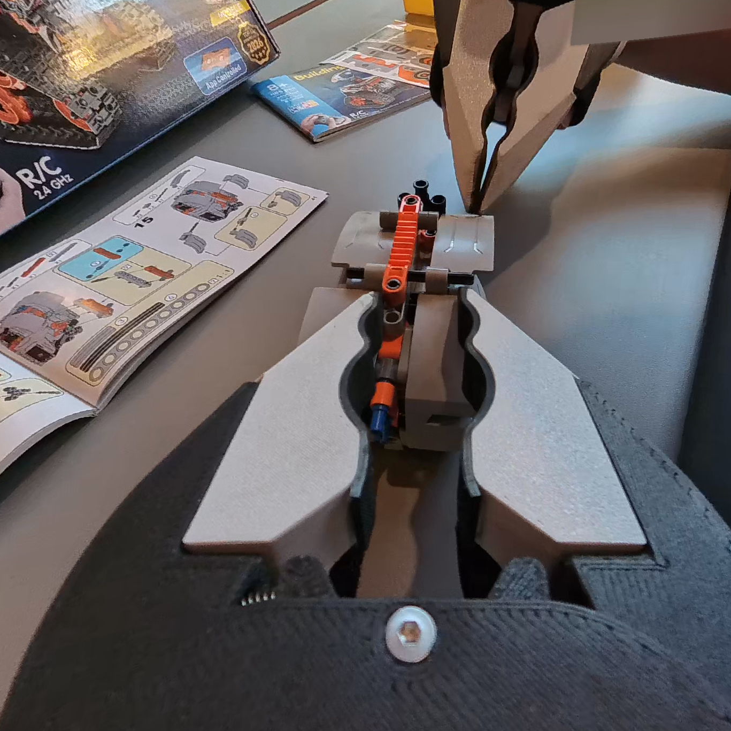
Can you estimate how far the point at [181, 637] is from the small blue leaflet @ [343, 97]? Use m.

Approximately 0.414 m.

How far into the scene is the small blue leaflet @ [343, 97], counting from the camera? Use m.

0.369 m.

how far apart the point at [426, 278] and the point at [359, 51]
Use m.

They're about 0.403 m apart.

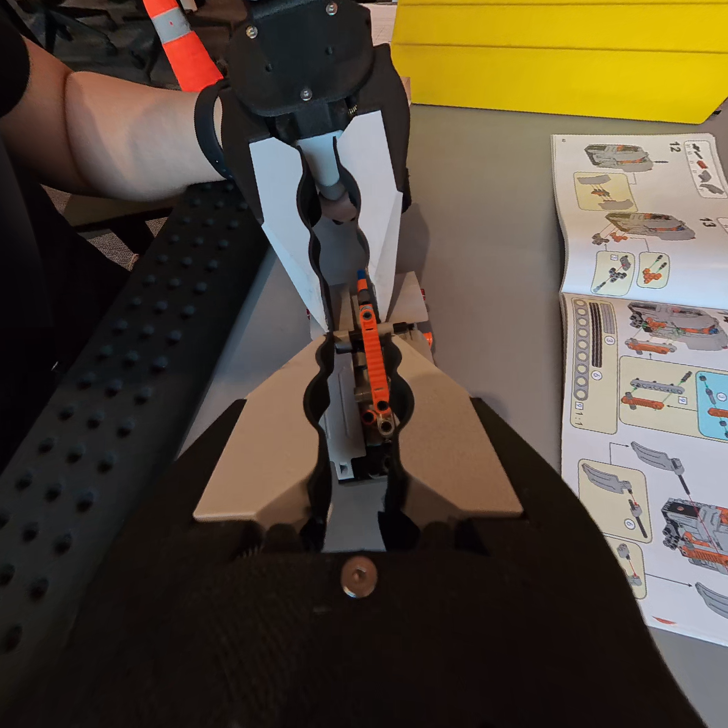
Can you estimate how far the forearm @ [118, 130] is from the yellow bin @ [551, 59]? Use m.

Approximately 0.378 m.

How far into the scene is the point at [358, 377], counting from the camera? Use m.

0.154 m.

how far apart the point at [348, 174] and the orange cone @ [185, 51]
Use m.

They're about 1.511 m apart.

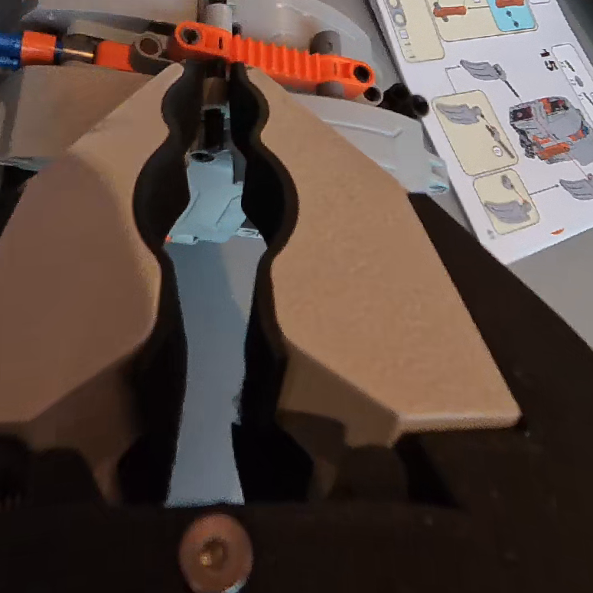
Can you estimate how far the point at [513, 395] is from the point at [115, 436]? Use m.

Approximately 0.044 m.

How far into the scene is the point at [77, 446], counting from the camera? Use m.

0.071 m.

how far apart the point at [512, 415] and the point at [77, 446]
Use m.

They're about 0.046 m apart.

